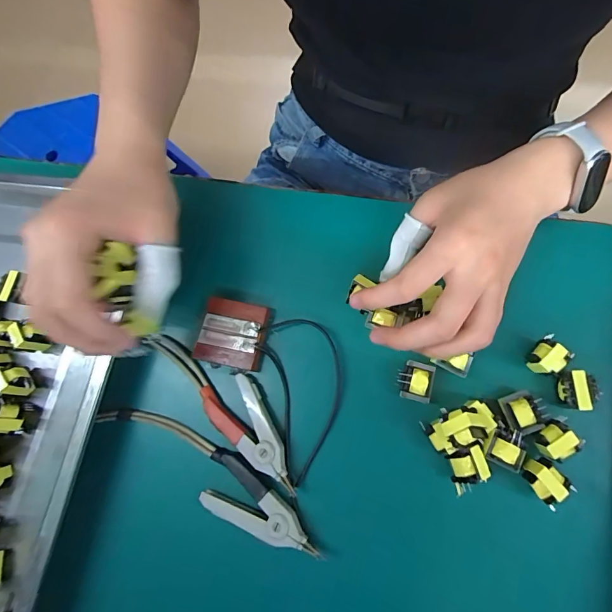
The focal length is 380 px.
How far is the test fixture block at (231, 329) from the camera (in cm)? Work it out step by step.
Edge pixels: (201, 326), (264, 339)
Actual size ≈ 4.9 cm
Size in the image = √((264 − 201)² + (339 − 326)²) = 64 px
Distance = focal length × actual size ÷ size in the image = 380 × 4.9 ÷ 64 = 29.1 cm
